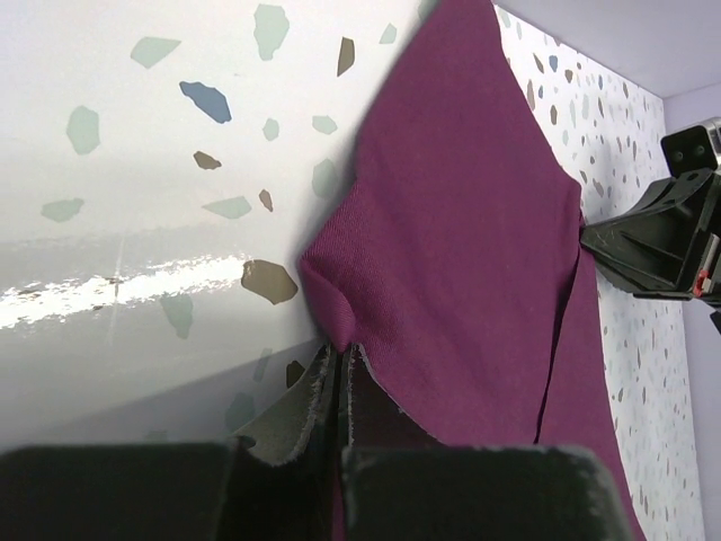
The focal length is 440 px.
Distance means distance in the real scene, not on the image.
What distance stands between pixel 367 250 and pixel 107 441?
0.314 feet

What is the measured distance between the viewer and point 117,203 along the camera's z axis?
0.11 meters

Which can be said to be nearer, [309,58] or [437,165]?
[309,58]

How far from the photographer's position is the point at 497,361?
0.23 meters

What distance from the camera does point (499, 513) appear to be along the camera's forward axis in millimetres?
30

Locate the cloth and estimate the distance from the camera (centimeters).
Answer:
(452, 227), 20.5 centimeters

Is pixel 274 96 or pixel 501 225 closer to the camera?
pixel 274 96

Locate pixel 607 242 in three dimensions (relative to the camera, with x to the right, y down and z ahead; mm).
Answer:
(180, -23, 327)

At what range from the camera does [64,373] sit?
0.10 m

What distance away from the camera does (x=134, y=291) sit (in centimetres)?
10.9

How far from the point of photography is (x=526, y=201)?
0.26 m

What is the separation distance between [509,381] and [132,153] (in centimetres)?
20.7

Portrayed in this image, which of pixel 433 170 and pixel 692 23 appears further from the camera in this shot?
pixel 692 23

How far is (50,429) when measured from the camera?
0.312 feet

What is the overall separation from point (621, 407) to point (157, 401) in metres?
0.42

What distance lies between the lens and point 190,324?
11.9 cm

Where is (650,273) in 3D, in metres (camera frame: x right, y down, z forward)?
(0.211, -0.001, 0.324)

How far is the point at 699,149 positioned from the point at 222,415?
42.7cm
